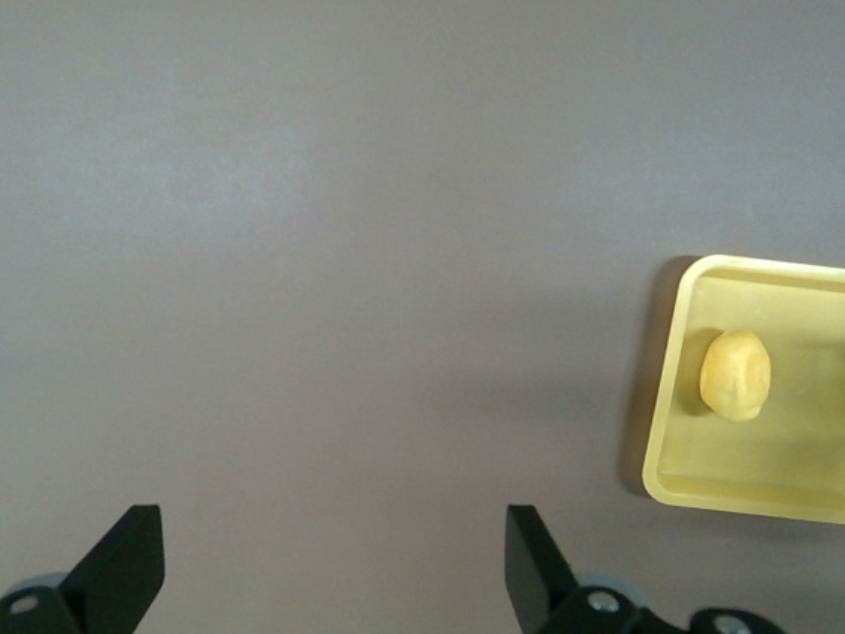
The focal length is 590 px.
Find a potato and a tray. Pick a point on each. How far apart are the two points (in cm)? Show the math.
Potato: at (735, 374), depth ≈ 57.0 cm
Tray: at (669, 407), depth ≈ 59.5 cm
Difference across the image ≈ 6.4 cm
Depth difference = 59.5 - 57.0 = 2.5 cm
Total distance = √(difference across the image² + depth difference²) = √(6.4² + 2.5²) = 6.9 cm
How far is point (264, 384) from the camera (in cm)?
62.4
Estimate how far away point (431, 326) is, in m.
0.609
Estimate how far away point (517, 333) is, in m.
0.607
